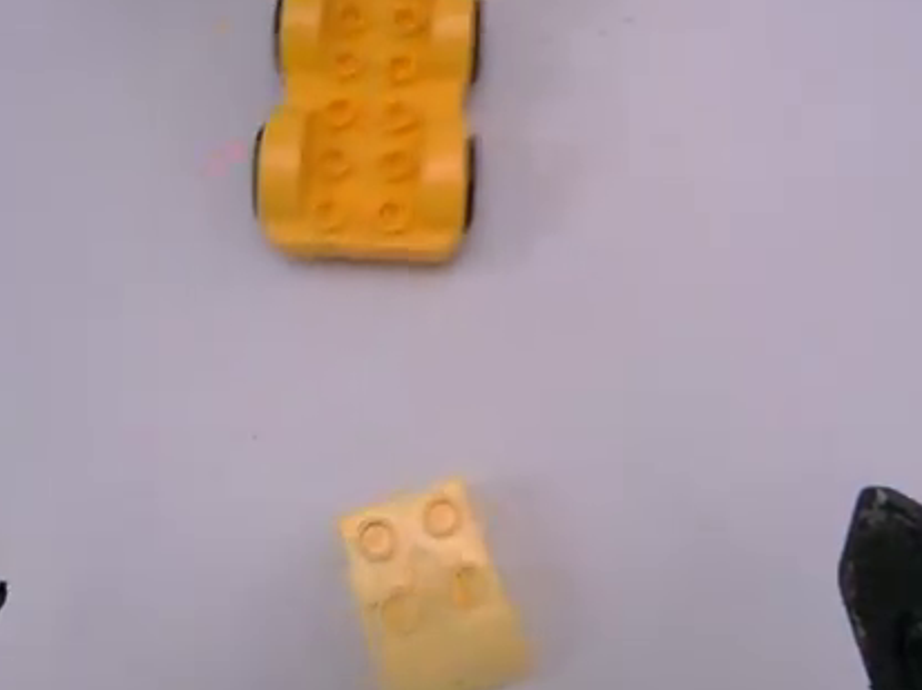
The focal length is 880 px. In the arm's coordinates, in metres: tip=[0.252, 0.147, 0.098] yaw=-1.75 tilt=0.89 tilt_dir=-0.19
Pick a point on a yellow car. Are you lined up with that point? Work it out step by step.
Yellow car: pixel (367, 146)
Where the gripper would land if it went straight down: (413, 590)
Offset right in the image ≈ -0.012 m
Offset up in the image ≈ 0.114 m
Image right, in the arm's axes = (cos(yaw), sin(yaw)) = (cos(-1.75), sin(-1.75)) = (-0.178, -0.984)
Image up, in the arm's axes = (-sin(yaw), cos(yaw)) = (0.984, -0.178)
Move = offset right × image right + offset up × image up = -0.012 × (-0.178, -0.984) + 0.114 × (0.984, -0.178) = (0.114, -0.008) m
New position = tip + move = (0.252, 0.147) + (0.114, -0.008) = (0.366, 0.139) m
Length of the move = √(0.114² + (-0.008)²) = 0.114 m
Lined up (within 0.02 m)? 0.114 ≥ 0.02, so no
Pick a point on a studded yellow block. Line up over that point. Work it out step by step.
Studded yellow block: pixel (445, 637)
Where the gripper would land if it went straight down: (413, 590)
Offset right in the image ≈ 0.007 m
Offset up in the image ≈ -0.010 m
Image right, in the arm's axes = (cos(yaw), sin(yaw)) = (cos(-1.75), sin(-1.75)) = (-0.178, -0.984)
Image up, in the arm's axes = (-sin(yaw), cos(yaw)) = (0.984, -0.178)
Move = offset right × image right + offset up × image up = 0.007 × (-0.178, -0.984) + (-0.010) × (0.984, -0.178) = (-0.011, -0.005) m
New position = tip + move = (0.252, 0.147) + (-0.011, -0.005) = (0.241, 0.142) m
Length of the move = √((-0.011)² + (-0.005)²) = 0.012 m
Already lined up (within 0.02 m)? 0.012 < 0.02, so yes
